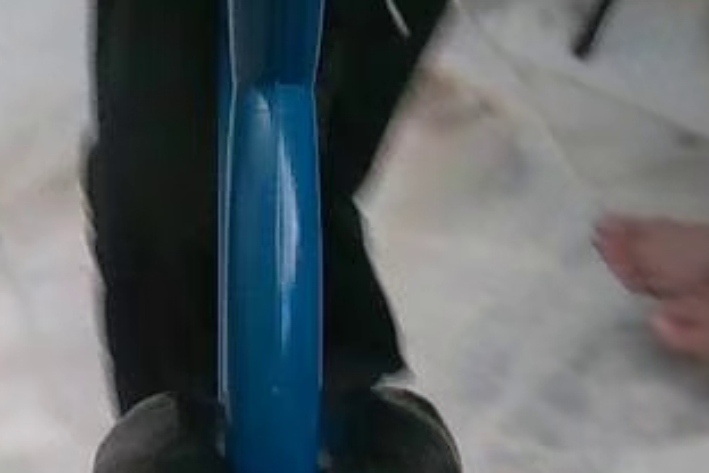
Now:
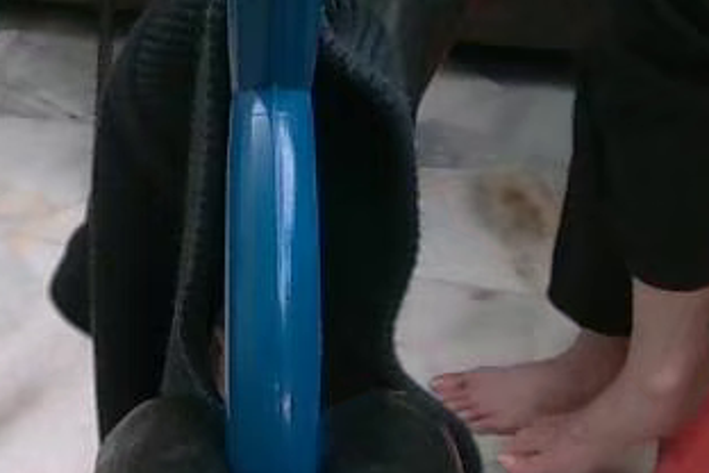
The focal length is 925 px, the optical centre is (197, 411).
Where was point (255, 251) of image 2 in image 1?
moved
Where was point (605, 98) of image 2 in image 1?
out of view
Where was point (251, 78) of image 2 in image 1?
on the gripper
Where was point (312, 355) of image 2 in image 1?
on the gripper
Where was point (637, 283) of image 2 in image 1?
out of view
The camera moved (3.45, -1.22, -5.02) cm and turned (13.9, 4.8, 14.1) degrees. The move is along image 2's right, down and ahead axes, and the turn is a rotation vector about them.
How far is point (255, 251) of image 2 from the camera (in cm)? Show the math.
Match in image 1: it moved, so can't triangulate
Depth ≈ 8.2 cm
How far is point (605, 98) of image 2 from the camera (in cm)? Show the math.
Match in image 1: out of view, so can't triangulate
Depth ≈ 70.5 cm
